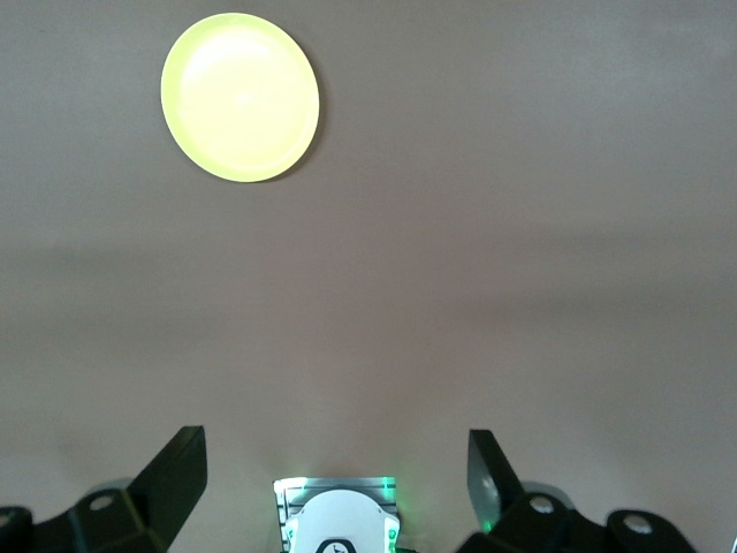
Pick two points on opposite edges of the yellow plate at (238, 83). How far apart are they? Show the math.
Real span: about 18.4 cm
Opposite edges: (161, 97), (318, 97)
Span in the image = 318 - 161 = 157 px
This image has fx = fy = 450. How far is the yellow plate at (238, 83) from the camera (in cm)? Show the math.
Distance = focal length * real span / span in the image = 450 * 18.4 / 157 = 52.7 cm
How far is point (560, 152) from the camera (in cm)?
54.5
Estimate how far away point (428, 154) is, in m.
0.548
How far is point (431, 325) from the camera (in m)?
0.624
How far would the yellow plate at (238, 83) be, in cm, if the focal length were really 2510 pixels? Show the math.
Distance = focal length * real span / span in the image = 2510 * 18.4 / 157 = 294.2 cm
